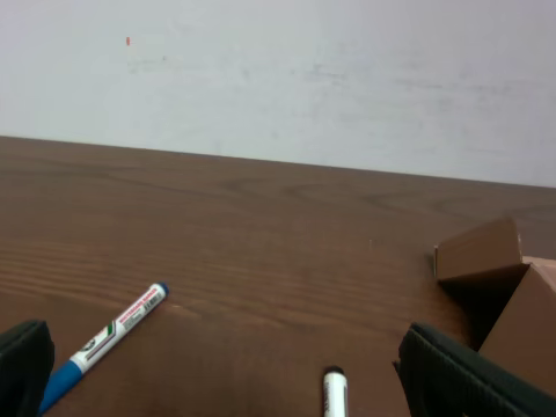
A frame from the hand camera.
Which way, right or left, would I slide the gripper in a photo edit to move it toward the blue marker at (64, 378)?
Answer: Left
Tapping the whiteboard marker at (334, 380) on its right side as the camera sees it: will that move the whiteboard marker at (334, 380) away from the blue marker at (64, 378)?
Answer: No
